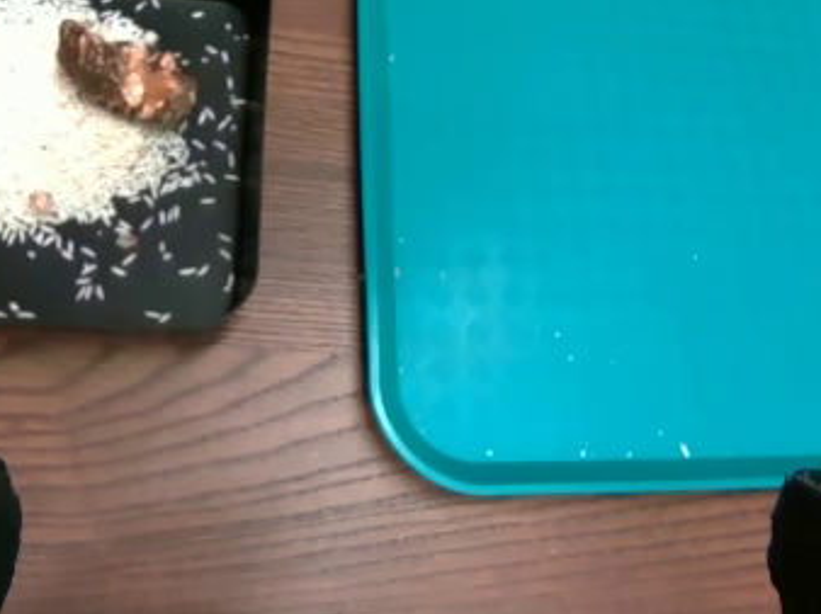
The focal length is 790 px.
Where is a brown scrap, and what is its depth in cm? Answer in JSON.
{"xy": [134, 81], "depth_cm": 35.2}
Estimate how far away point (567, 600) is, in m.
0.329
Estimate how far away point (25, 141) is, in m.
0.347
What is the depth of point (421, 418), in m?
0.341
